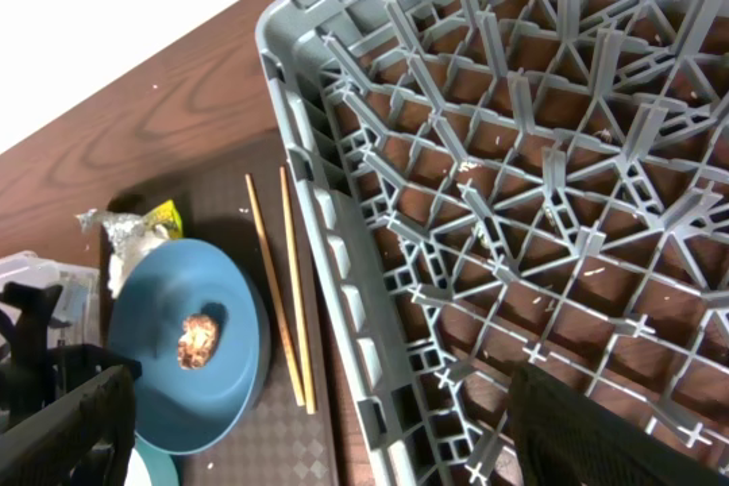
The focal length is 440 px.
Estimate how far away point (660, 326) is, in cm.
28.4
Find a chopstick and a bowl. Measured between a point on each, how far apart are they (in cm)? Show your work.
Chopstick: at (304, 346), depth ≈ 40.3 cm
Bowl: at (186, 281), depth ≈ 47.3 cm
Difference across the image ≈ 14.1 cm
Depth difference = 47.3 − 40.3 = 7.0 cm
Total distance = √(difference across the image² + depth difference²) = √(14.1² + 7.0²) = 15.7 cm
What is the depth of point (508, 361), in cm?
32.5
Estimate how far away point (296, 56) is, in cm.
39.9
